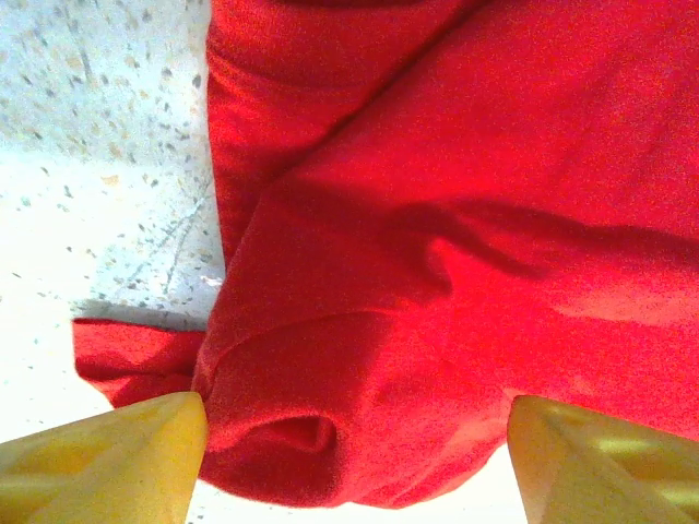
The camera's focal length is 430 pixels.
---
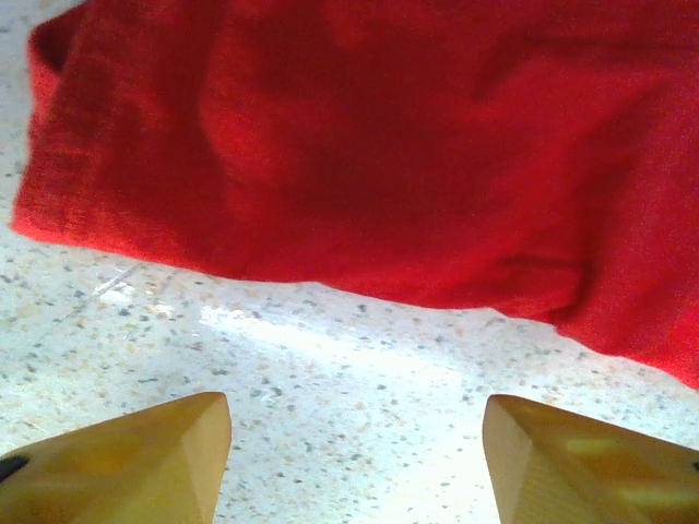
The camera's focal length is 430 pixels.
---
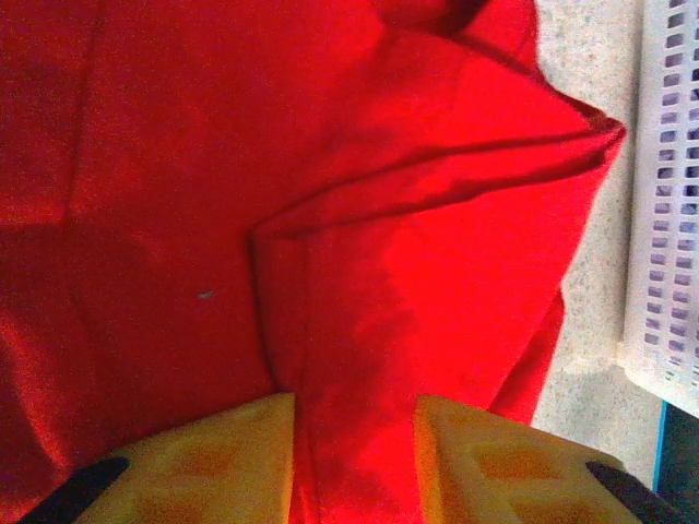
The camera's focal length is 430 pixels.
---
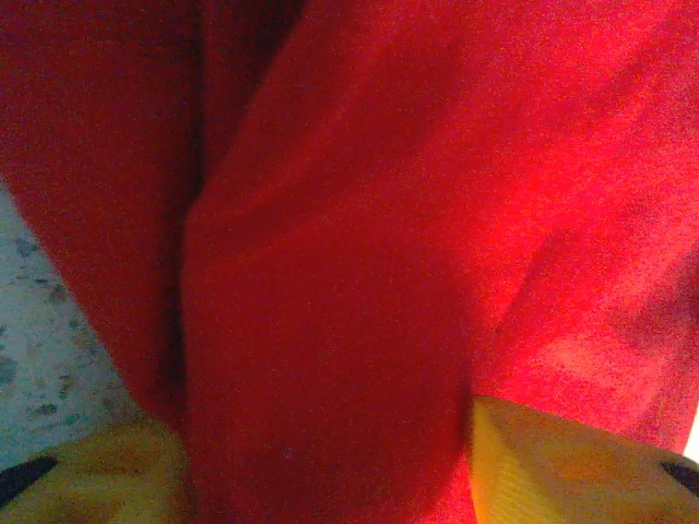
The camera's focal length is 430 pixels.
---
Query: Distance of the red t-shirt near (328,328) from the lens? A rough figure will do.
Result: 83 mm, roughly.
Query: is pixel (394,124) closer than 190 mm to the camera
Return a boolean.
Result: True
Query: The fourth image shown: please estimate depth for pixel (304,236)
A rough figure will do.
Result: About 75 mm from the camera.
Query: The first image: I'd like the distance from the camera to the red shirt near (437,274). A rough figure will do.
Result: Close to 145 mm.
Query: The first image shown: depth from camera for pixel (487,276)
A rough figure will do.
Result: The camera is 160 mm from pixel (487,276).
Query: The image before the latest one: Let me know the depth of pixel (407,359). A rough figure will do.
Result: Around 105 mm.
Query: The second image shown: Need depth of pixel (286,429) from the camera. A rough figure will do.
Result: It's roughly 163 mm from the lens.
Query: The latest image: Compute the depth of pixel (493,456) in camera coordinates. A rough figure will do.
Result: The depth is 74 mm.
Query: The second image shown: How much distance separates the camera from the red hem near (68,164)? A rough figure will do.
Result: About 89 mm from the camera.
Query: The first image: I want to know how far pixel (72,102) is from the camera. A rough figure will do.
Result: That's 126 mm.
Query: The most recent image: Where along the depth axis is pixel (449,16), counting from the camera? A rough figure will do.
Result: The camera is 78 mm from pixel (449,16).
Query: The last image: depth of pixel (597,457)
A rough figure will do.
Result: I'd estimate 67 mm.
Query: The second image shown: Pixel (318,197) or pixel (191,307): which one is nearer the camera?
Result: Pretty sure it's pixel (318,197).
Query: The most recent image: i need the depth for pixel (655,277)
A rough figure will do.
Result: Roughly 144 mm from the viewpoint.
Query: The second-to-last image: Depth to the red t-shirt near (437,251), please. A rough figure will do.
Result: 110 mm or so.
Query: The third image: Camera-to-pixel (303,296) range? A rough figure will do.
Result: Looks like 88 mm.
